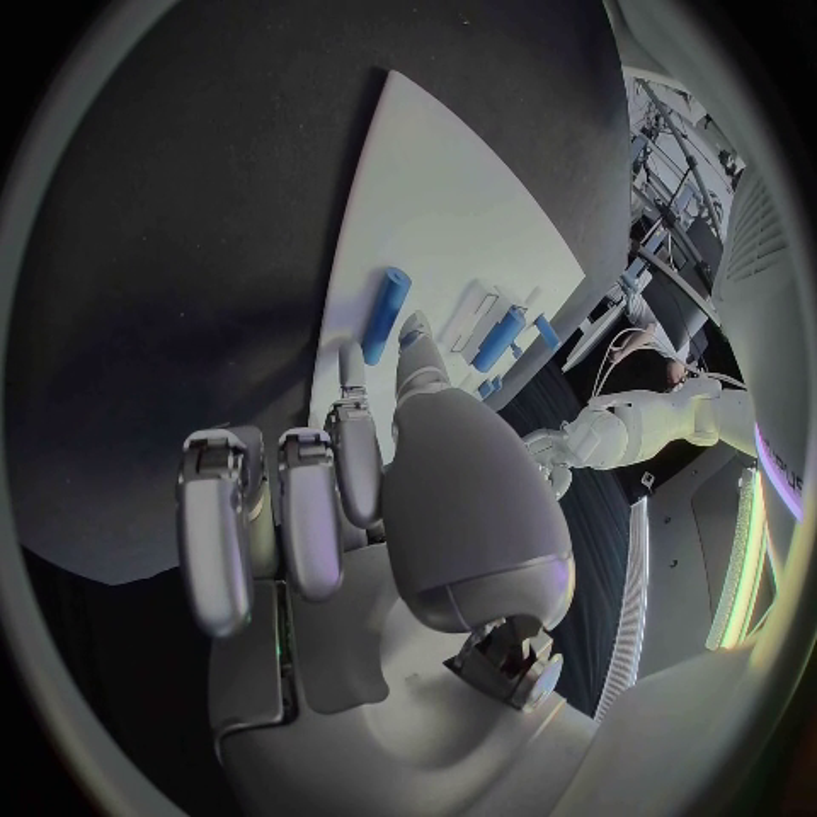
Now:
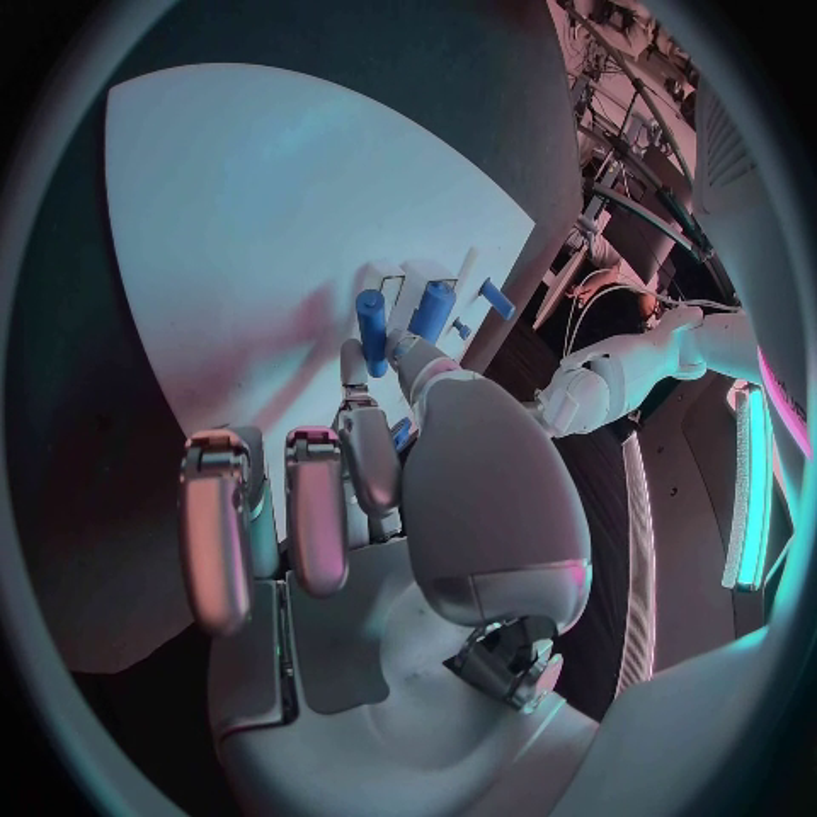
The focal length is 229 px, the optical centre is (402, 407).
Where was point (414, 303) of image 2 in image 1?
[497, 318]
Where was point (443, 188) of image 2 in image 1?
[532, 239]
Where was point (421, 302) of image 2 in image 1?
[503, 318]
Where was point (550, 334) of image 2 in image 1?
[577, 379]
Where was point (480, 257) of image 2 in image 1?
[542, 295]
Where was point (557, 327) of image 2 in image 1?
[585, 374]
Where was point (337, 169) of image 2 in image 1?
[482, 211]
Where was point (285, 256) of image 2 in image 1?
[437, 255]
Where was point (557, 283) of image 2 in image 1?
[592, 331]
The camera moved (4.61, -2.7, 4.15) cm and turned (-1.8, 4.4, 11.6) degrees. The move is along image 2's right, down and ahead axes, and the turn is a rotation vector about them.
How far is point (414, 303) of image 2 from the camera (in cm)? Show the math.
Same point in image 1: (497, 318)
Lens distortion: too large to triangulate
Estimated depth: about 14.7 cm
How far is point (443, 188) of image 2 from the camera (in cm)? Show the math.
Same point in image 1: (532, 239)
Lens distortion: too large to triangulate
Estimated depth: about 11.7 cm
